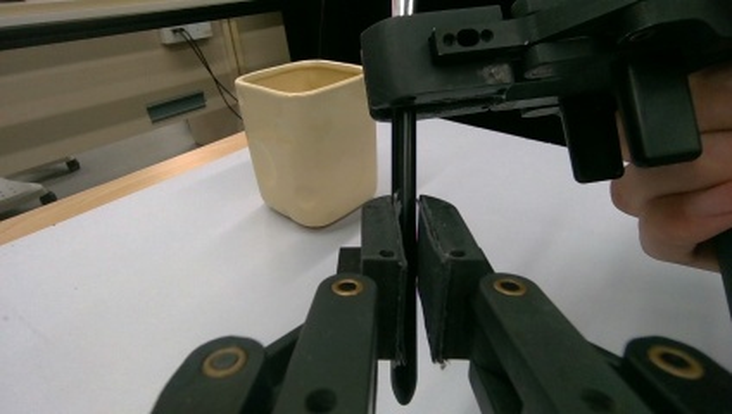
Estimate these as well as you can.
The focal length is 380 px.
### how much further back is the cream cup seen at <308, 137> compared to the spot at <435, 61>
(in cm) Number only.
14.1

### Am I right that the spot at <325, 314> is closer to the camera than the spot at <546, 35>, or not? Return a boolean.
true

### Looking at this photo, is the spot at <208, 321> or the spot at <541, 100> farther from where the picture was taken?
spot at <208, 321>

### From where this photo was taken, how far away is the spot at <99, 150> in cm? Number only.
190.1

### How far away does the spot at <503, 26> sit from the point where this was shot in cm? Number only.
10.2

